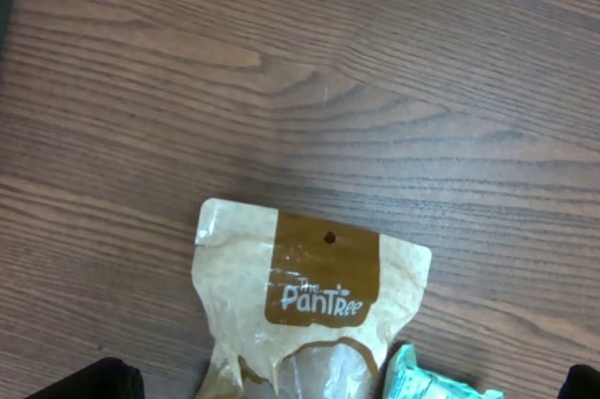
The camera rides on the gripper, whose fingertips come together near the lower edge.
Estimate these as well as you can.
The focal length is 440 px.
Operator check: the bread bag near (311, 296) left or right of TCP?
Left
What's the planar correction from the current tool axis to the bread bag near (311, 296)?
Left 0.019 metres / down 0.072 metres
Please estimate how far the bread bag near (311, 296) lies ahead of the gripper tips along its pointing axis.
0.137 metres
